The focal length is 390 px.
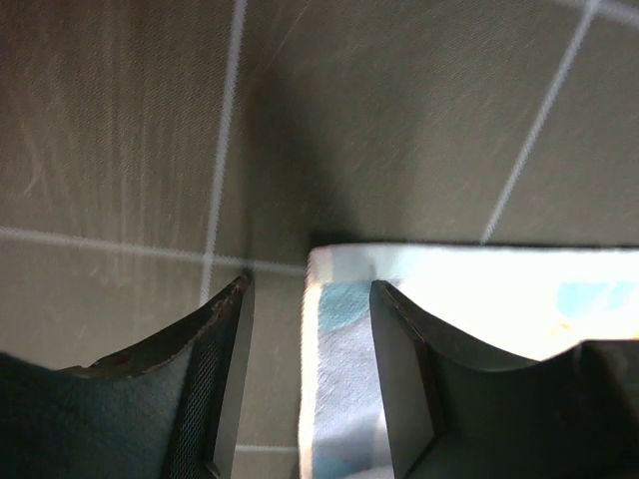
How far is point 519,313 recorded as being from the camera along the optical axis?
175 mm

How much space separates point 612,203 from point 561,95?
0.054 m

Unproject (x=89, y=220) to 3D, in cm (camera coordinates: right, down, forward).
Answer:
(-7.9, -0.7, 13.3)

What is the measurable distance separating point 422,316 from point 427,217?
5.6 centimetres

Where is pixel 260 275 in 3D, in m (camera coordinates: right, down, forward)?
(-0.023, 0.013, 0.152)

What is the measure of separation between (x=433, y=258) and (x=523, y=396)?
11.3 cm

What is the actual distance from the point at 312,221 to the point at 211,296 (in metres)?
0.050

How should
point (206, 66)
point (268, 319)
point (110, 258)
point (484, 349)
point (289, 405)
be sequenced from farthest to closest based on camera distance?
1. point (289, 405)
2. point (268, 319)
3. point (110, 258)
4. point (206, 66)
5. point (484, 349)

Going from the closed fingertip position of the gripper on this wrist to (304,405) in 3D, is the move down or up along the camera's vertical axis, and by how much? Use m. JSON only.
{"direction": "down", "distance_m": 0.060}

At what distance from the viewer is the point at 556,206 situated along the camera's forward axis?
0.152 meters

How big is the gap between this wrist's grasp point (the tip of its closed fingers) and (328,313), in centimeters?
2.0

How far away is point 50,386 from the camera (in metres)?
0.040

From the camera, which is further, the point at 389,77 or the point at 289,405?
the point at 289,405

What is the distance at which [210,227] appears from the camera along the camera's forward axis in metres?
0.140

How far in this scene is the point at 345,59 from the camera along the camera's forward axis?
0.120 metres

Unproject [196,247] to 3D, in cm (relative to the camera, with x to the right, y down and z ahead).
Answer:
(-4.5, 0.2, 14.3)

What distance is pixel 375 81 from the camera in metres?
0.124

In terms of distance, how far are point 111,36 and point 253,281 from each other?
0.091 metres

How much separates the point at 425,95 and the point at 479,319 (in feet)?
0.333

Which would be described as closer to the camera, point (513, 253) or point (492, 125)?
point (492, 125)

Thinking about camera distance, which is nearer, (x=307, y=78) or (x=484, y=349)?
(x=484, y=349)

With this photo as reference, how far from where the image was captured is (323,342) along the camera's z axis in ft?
0.560

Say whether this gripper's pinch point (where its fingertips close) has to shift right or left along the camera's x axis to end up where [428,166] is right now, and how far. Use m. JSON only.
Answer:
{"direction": "right", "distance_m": 0.042}

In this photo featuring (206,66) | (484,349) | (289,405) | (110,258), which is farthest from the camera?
(289,405)

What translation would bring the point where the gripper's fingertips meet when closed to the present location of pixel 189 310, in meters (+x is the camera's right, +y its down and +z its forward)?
(-0.049, 0.009, 0.006)

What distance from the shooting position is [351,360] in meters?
0.178

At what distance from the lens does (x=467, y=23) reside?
11.9 centimetres
